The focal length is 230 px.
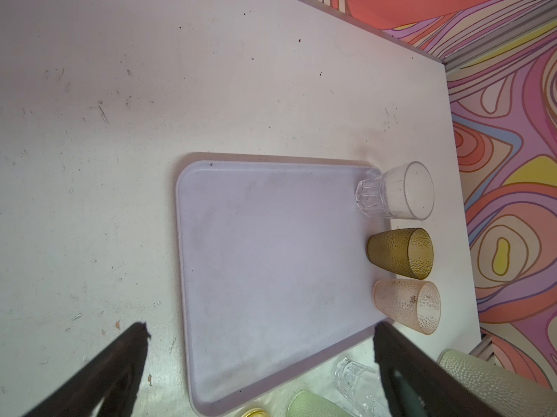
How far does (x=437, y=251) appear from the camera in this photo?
0.575m

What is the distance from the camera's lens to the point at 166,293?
242 millimetres

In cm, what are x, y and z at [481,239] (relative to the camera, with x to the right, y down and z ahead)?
(55.7, 8.0, 69.6)

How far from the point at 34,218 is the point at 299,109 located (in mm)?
341

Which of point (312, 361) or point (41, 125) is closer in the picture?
point (41, 125)

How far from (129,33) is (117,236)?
20.3 cm

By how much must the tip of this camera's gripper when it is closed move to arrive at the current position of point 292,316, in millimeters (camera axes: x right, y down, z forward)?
(26, 91, 235)

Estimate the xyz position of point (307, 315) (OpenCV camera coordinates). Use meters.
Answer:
(0.040, 0.144, 0.346)

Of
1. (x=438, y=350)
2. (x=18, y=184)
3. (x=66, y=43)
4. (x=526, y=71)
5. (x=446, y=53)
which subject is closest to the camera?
(x=18, y=184)

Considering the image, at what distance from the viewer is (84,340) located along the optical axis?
0.200m

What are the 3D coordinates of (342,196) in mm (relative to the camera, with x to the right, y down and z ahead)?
(106, -20, 405)

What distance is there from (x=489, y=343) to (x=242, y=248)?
79.6 centimetres

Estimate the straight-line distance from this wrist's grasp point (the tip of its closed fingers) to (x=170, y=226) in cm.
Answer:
19.1

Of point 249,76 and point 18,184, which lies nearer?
point 18,184

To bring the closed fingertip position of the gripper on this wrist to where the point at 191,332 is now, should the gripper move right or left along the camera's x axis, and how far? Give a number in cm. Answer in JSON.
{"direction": "left", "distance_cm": 8.9}

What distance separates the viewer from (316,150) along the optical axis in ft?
1.250

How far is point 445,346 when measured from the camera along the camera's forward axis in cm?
56.5

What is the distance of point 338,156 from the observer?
409 millimetres

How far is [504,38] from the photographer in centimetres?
62.5

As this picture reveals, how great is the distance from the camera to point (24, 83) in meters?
0.187

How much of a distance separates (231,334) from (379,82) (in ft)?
1.686

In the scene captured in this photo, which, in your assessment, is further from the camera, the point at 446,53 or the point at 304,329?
the point at 446,53

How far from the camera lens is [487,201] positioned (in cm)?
68.2

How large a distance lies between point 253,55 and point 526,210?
2.421ft

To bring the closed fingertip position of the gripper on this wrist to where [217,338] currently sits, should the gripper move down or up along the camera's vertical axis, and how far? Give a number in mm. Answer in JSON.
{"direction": "down", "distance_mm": 93}

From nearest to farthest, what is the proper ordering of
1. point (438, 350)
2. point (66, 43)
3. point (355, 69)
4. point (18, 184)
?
1. point (18, 184)
2. point (66, 43)
3. point (355, 69)
4. point (438, 350)

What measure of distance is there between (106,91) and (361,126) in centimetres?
40.4
